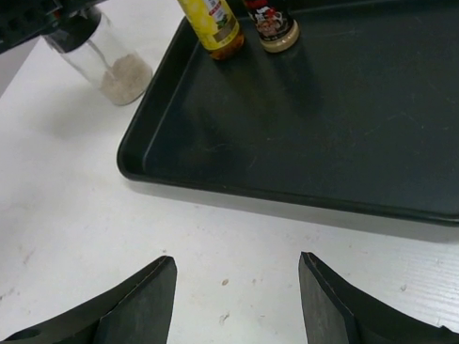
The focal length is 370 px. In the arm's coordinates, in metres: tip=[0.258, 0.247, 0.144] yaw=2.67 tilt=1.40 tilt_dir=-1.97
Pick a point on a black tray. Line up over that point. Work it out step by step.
Black tray: at (396, 112)
Where the gripper would land: (319, 325)
Gap right in the picture ≈ 0.081 m
Gap up in the picture ≈ 0.154 m
Picture right, in the arm's axes = (cos(yaw), sin(yaw)) = (cos(2.67), sin(2.67)) = (-0.891, 0.454)
Picture up, in the arm's axes = (-sin(yaw), cos(yaw)) = (-0.454, -0.891)
Move = gap right * picture right + gap up * picture up = 0.081 * (-0.891, 0.454) + 0.154 * (-0.454, -0.891) = (-0.142, -0.100) m
New position = tip + move = (0.258, 0.247) + (-0.142, -0.100) = (0.116, 0.147) m
Length of the move = sqrt((-0.142)^2 + (-0.100)^2) = 0.174 m
Lined up before the move (within 0.02 m)? 0.174 >= 0.02, so no
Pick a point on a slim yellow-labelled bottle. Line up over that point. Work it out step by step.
Slim yellow-labelled bottle: at (214, 23)
Where the gripper would land: (319, 325)
Gap right in the picture ≈ -0.058 m
Gap up in the picture ≈ 0.286 m
Picture right, in the arm's axes = (cos(yaw), sin(yaw)) = (cos(2.67), sin(2.67)) = (-0.891, 0.454)
Picture up, in the arm's axes = (-sin(yaw), cos(yaw)) = (-0.454, -0.891)
Move = gap right * picture right + gap up * picture up = -0.058 * (-0.891, 0.454) + 0.286 * (-0.454, -0.891) = (-0.078, -0.281) m
New position = tip + move = (0.258, 0.247) + (-0.078, -0.281) = (0.180, -0.034) m
Length of the move = sqrt((-0.078)^2 + (-0.281)^2) = 0.292 m
Lined up before the move (within 0.02 m)? 0.292 >= 0.02, so no
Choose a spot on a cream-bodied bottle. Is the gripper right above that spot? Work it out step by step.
Cream-bodied bottle: at (277, 28)
Where the gripper would land: (319, 325)
Gap right in the picture ≈ 0.000 m
Gap up in the picture ≈ 0.266 m
Picture right, in the arm's axes = (cos(yaw), sin(yaw)) = (cos(2.67), sin(2.67)) = (-0.891, 0.454)
Picture up, in the arm's axes = (-sin(yaw), cos(yaw)) = (-0.454, -0.891)
Move = gap right * picture right + gap up * picture up = 0.000 * (-0.891, 0.454) + 0.266 * (-0.454, -0.891) = (-0.121, -0.237) m
New position = tip + move = (0.258, 0.247) + (-0.121, -0.237) = (0.137, 0.010) m
Length of the move = sqrt((-0.121)^2 + (-0.237)^2) = 0.266 m
Lined up (within 0.02 m)? 0.266 >= 0.02, so no
